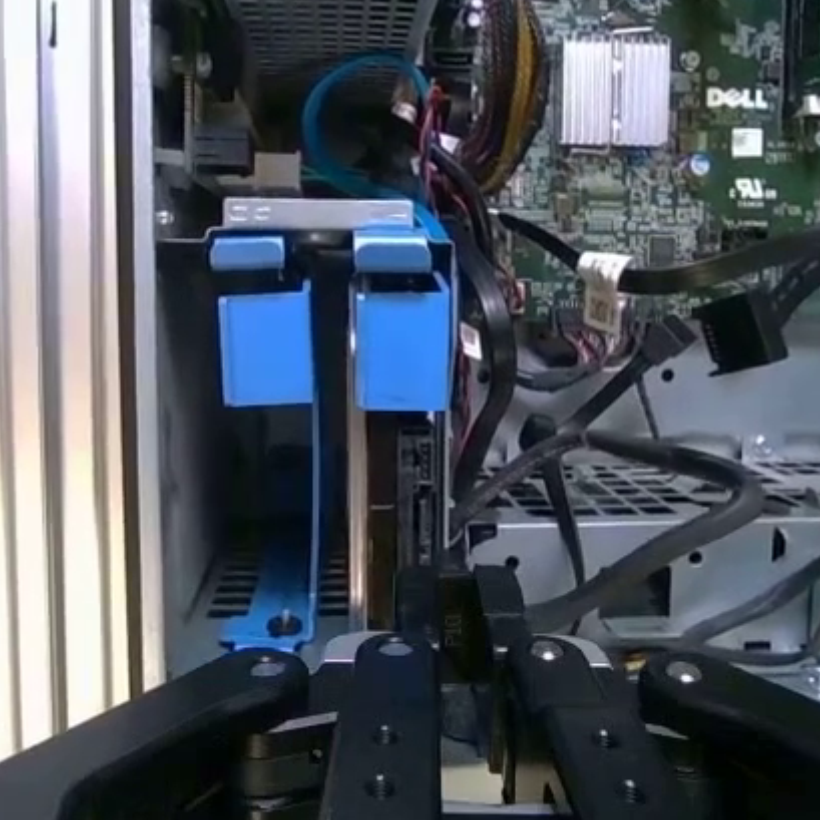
(1) To fix the centring error on the black connector at [738, 325], should the camera be rotated left or right? Format: JSON
Solution: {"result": "right"}
(2) Is the green motherboard at [746, 171]'s pixel x-coordinate less than half the image width? Format: JSON
Solution: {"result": "no"}
(3) To centre the black connector at [738, 325] in a zoomed-in view, which direction should the view window pan, right or left? Format: JSON
Solution: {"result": "right"}
(4) To slide the green motherboard at [746, 171] away from the centre of the photo, which side of it should you push on, right or left? Format: JSON
Solution: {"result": "left"}
